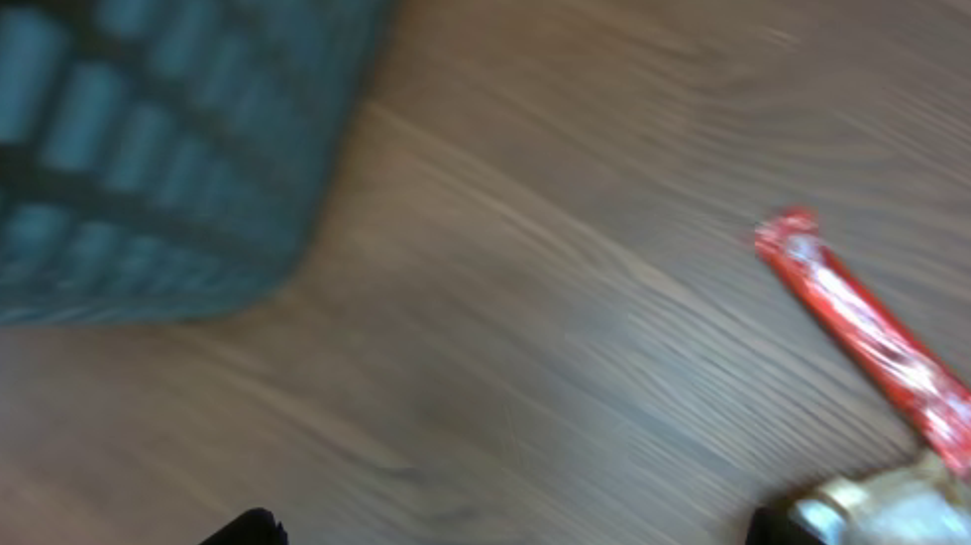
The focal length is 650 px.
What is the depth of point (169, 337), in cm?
36.6
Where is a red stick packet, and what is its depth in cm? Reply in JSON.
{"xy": [878, 347], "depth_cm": 33.7}
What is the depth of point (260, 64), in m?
0.255
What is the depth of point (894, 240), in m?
0.350
